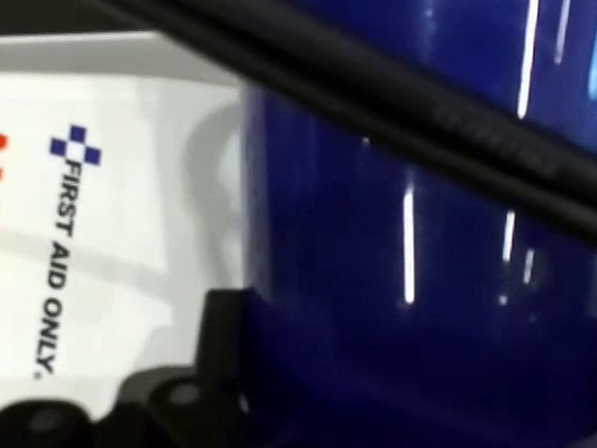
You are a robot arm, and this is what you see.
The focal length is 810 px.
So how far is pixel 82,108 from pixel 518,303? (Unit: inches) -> About 5.5in, straight-line.
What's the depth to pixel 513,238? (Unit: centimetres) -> It's 11.8cm away.
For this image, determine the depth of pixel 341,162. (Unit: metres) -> Pixel 341,162 sits about 0.120m away.
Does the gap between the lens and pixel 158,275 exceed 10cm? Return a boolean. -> True
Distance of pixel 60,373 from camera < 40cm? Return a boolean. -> True
